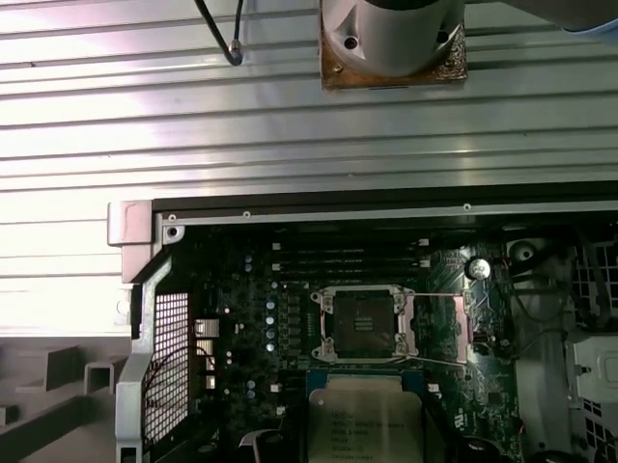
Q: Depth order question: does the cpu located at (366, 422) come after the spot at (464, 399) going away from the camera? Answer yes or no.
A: no
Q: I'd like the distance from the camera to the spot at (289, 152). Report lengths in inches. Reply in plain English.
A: The estimated depth of the spot at (289, 152) from the camera is 16.6 in.
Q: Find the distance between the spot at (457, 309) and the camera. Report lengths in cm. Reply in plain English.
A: The camera is separated from the spot at (457, 309) by 32.3 cm.
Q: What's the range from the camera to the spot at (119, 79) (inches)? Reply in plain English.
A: Seen from the camera, the spot at (119, 79) lies at a depth of 17.6 in.
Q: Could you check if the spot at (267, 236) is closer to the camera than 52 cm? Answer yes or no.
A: yes
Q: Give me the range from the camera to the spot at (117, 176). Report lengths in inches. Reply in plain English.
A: The camera is separated from the spot at (117, 176) by 17.1 in.
